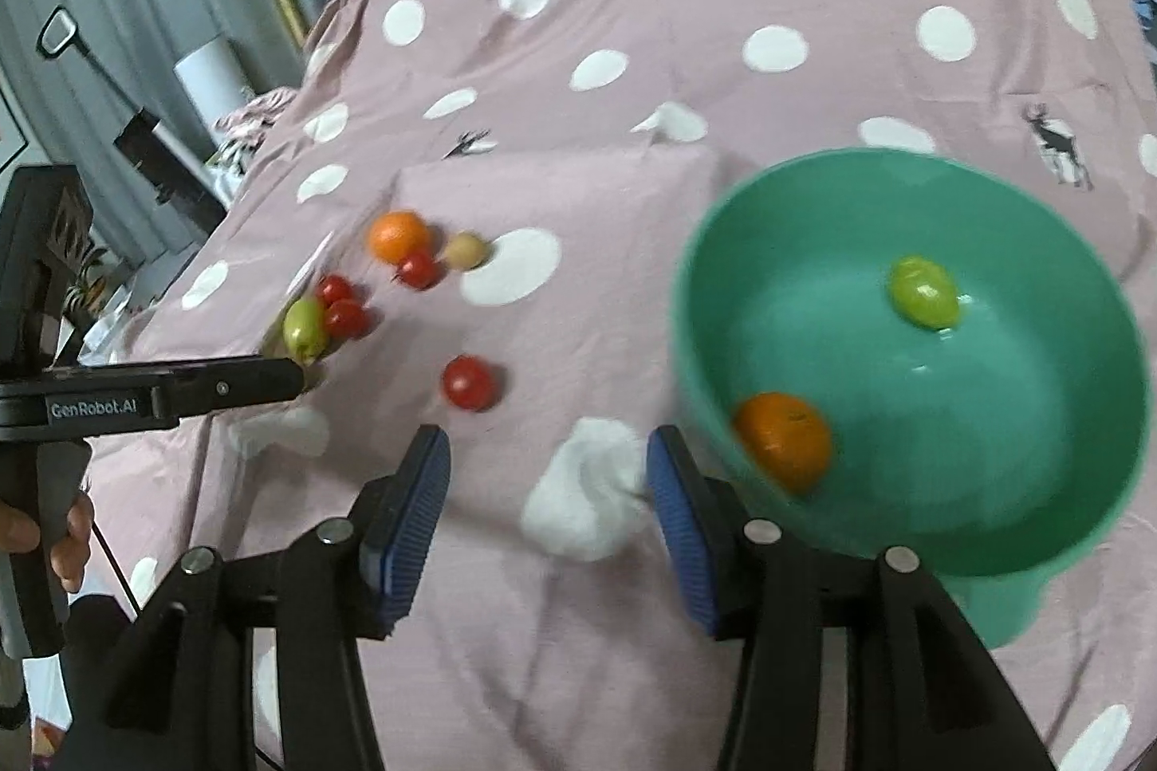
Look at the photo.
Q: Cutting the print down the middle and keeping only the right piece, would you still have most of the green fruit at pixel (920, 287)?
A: yes
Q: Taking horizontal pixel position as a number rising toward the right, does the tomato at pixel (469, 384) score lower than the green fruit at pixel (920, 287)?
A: yes
